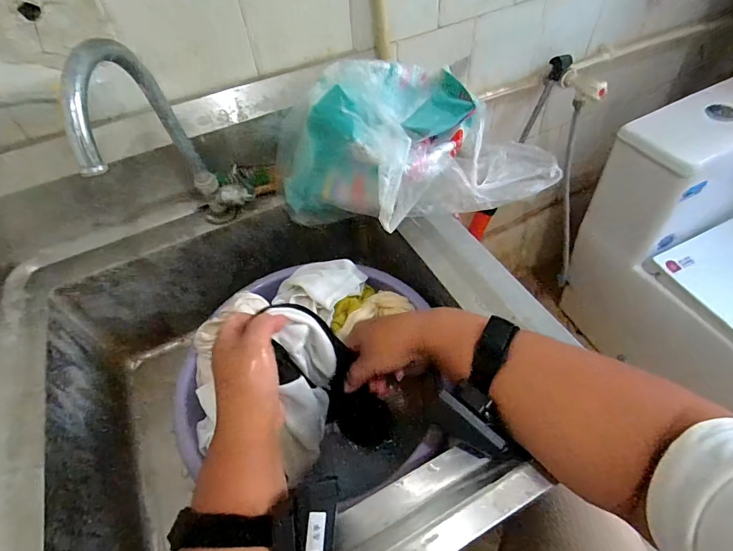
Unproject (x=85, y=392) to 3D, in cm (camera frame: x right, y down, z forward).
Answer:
(-35.5, 14.8, 51.9)

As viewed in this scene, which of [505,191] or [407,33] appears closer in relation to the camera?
[505,191]

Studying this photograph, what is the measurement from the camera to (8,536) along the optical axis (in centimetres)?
34.9

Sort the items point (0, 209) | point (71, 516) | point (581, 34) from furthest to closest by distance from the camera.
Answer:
point (581, 34)
point (0, 209)
point (71, 516)

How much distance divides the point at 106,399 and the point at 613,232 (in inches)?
40.71

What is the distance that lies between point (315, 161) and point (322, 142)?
0.03 metres

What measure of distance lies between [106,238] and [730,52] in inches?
48.18

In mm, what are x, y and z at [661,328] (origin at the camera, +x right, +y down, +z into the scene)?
(670, 121, 932)

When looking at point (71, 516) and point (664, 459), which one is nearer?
point (664, 459)

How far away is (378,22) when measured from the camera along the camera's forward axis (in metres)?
0.59

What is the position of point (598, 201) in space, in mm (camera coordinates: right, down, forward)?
(536, -170, 950)

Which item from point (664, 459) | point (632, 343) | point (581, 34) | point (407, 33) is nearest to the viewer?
point (664, 459)

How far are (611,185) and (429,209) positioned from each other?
0.59m

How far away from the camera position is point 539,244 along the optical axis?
1282mm

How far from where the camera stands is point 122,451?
1.759 ft

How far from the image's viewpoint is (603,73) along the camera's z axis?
1068 mm

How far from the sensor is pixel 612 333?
1.06 m

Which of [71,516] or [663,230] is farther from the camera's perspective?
[663,230]

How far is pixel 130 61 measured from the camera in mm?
389

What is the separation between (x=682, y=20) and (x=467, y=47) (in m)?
0.56

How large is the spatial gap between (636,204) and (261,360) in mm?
868

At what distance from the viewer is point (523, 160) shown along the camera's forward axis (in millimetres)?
576

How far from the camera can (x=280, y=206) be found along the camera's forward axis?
611 mm
